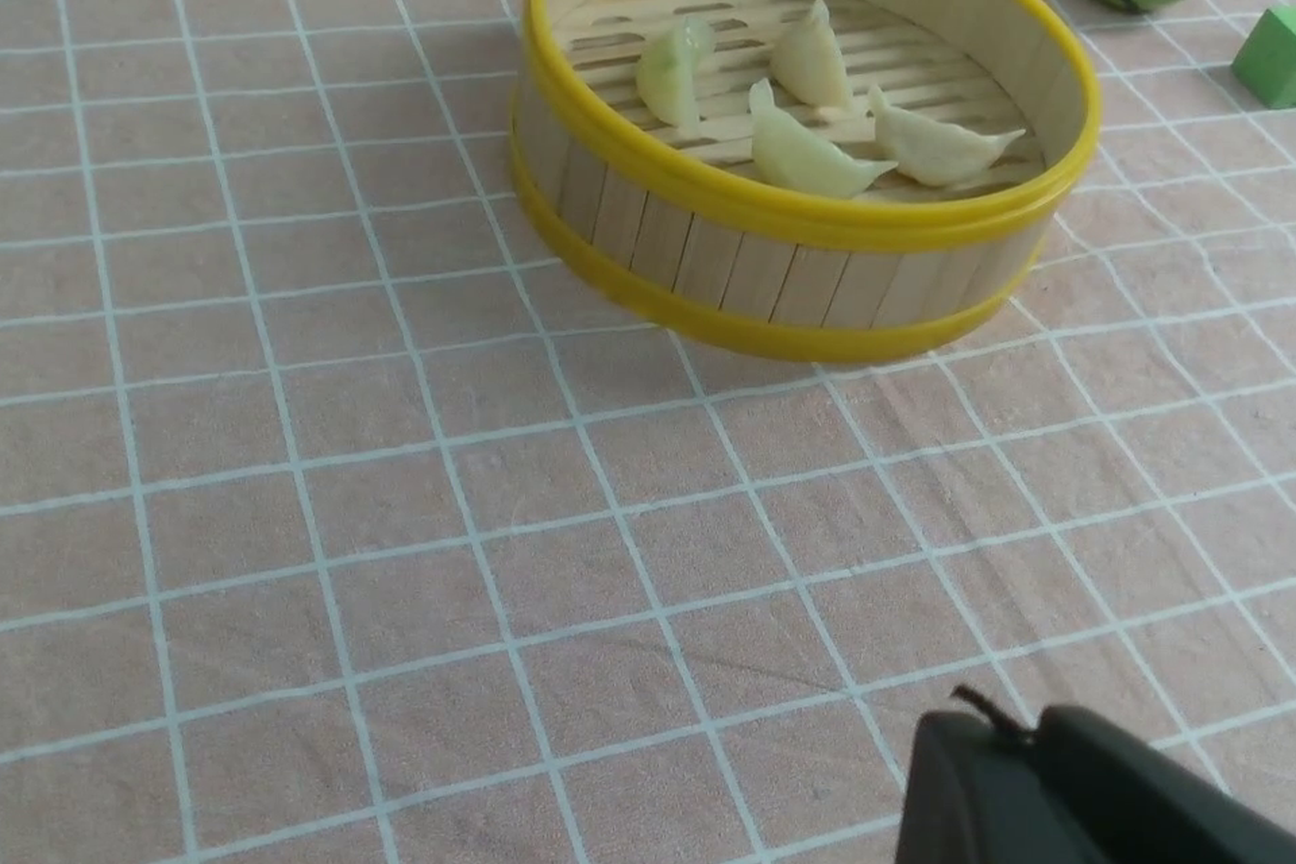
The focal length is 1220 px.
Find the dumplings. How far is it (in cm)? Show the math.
Position in the image: (806, 153)
Edges: (749, 118), (861, 192)
Apparent span = √((861 - 749)² + (192 - 118)²) = 134 px
Actual span ≈ 5.1 cm
Distance = focal length · actual span / apparent span = 1220 · 5.1 / 134 = 46.4 cm
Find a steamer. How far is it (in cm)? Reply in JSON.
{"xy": [789, 272], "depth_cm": 42.9}
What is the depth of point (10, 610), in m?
0.360
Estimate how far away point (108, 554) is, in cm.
37.6
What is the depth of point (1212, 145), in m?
0.595
